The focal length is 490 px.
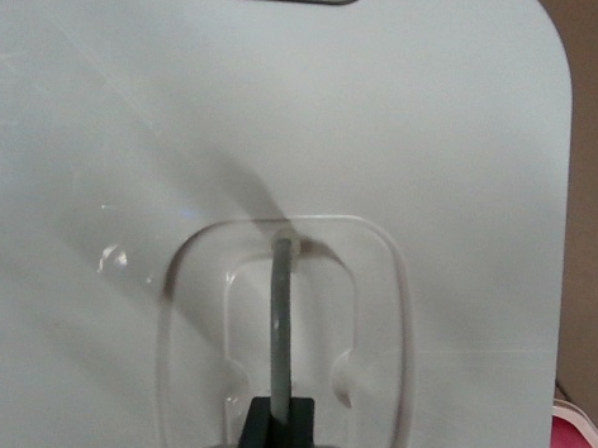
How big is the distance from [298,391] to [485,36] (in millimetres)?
161

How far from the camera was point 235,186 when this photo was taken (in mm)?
191

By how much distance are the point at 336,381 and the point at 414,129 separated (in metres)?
0.11

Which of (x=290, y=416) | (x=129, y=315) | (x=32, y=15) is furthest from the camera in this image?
(x=129, y=315)

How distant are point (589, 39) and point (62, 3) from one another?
16.87 inches

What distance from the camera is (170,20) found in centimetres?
17.9

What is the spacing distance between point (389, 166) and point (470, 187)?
3.4 centimetres

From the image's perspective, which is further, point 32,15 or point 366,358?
point 366,358

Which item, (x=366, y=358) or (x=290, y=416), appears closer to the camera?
(x=290, y=416)

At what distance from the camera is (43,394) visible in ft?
0.62

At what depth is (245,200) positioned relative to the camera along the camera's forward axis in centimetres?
19.2

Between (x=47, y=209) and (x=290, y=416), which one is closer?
(x=290, y=416)

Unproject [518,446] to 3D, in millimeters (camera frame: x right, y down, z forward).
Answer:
(101, 102, 214)

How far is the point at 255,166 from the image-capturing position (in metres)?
0.19

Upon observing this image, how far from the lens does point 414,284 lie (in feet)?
0.66

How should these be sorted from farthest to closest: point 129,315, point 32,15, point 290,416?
point 129,315 > point 32,15 > point 290,416

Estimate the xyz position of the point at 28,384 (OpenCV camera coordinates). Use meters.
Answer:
(-0.106, 0.063, 0.189)

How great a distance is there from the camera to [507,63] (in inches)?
7.47

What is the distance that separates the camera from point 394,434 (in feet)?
0.69

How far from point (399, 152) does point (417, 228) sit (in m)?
0.03

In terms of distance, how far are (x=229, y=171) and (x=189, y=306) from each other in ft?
0.19

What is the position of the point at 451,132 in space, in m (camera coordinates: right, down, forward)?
(0.060, -0.036, 0.193)

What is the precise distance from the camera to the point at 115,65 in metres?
0.18
